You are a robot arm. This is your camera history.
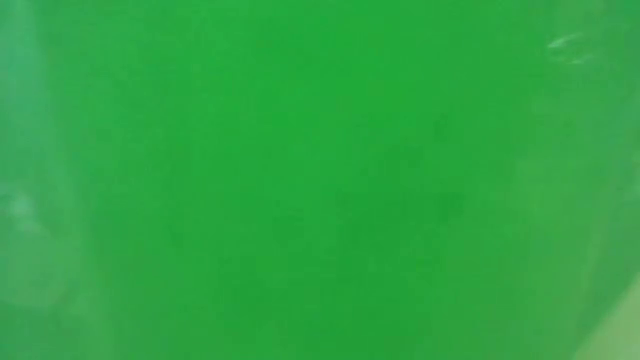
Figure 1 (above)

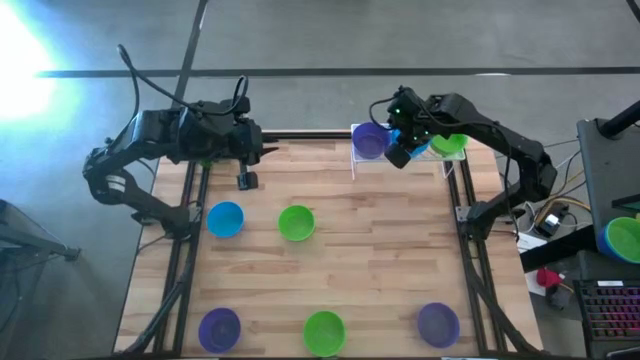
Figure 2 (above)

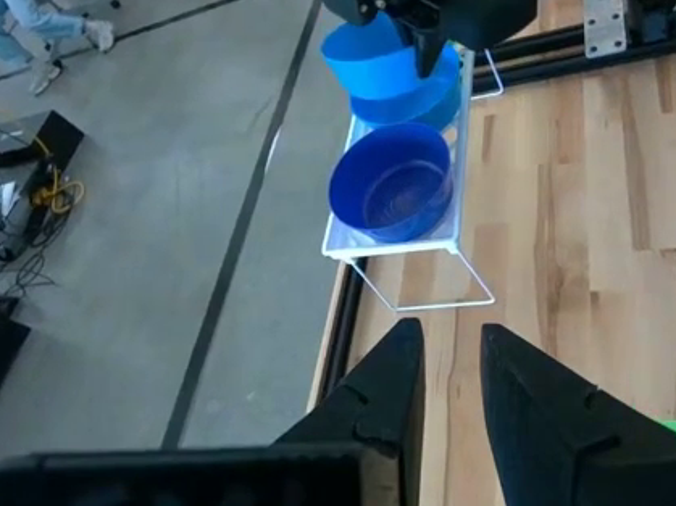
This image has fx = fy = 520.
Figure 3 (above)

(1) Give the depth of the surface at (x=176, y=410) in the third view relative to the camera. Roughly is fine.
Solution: 1.9 meters.
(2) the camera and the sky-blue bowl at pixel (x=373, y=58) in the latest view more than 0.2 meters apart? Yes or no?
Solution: Yes.
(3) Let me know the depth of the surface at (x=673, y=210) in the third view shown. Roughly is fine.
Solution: 0.5 meters.
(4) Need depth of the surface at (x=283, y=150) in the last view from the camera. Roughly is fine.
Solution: 2.3 meters.
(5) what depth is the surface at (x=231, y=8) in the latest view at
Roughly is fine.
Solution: 3.3 meters.
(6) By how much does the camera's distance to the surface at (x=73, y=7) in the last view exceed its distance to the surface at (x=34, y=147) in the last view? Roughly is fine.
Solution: 1.4 meters.
